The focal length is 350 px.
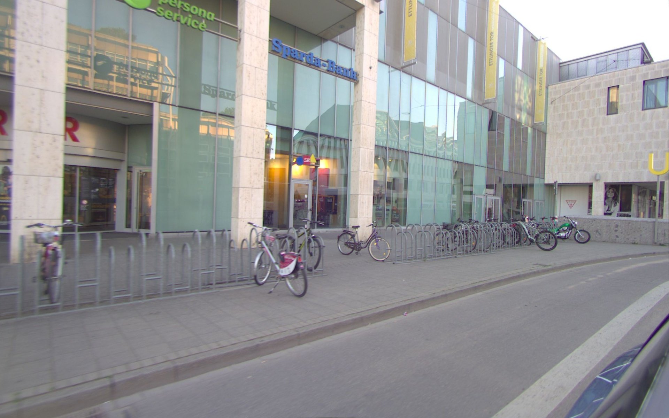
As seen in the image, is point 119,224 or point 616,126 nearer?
point 119,224

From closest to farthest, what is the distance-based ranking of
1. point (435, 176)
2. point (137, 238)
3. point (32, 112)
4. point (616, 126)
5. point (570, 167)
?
point (32, 112)
point (137, 238)
point (435, 176)
point (616, 126)
point (570, 167)

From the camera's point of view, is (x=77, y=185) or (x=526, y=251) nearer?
(x=526, y=251)

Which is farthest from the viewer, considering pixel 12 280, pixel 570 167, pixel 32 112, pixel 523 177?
pixel 523 177

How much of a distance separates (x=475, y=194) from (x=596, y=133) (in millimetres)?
16361

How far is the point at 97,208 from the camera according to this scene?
16133 mm

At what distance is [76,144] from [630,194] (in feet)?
141

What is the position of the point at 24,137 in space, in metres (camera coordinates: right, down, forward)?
(-6.51, -1.38, 7.37)

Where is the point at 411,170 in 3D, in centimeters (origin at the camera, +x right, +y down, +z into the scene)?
(499, -202, 2118)

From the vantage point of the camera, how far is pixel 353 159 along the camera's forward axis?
14098mm

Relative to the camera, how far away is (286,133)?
61.2ft

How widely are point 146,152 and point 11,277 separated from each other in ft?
27.4

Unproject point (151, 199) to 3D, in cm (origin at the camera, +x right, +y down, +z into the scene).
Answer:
(-613, -20, 1184)

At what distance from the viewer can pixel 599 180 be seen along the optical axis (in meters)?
32.2

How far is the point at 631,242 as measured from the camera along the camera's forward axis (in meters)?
16.8

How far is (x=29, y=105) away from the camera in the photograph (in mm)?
7388

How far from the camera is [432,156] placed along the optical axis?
22552 mm

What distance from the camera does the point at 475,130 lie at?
1015 inches

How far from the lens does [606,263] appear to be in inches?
398

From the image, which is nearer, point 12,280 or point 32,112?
point 12,280

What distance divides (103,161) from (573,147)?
3861 cm

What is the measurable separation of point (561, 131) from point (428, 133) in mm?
21056

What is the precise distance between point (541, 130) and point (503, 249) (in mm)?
29843
